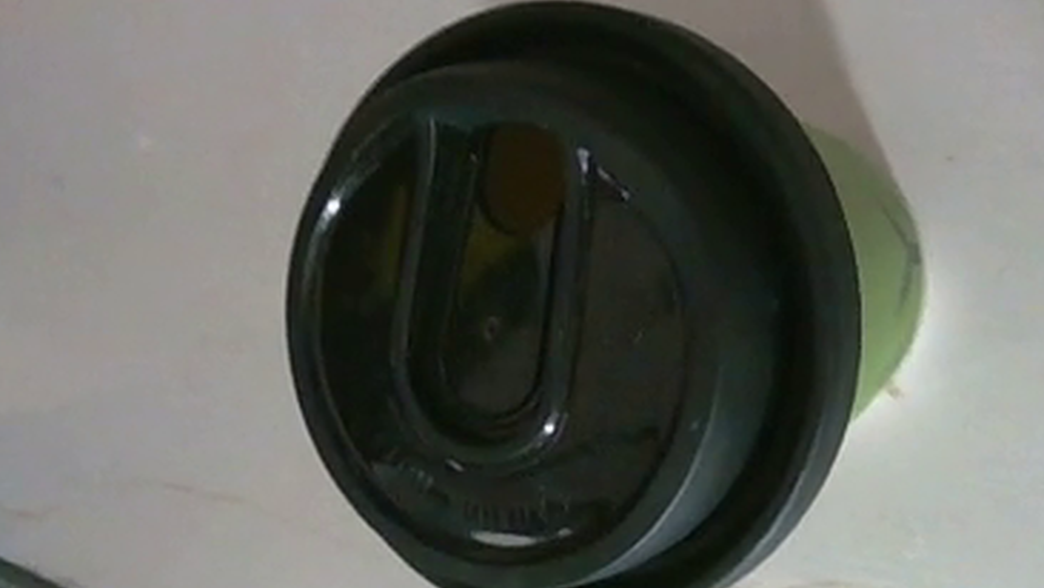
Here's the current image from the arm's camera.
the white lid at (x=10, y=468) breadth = No white lid visible
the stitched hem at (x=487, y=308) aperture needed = Not in this picture
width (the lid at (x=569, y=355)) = 80 millimetres
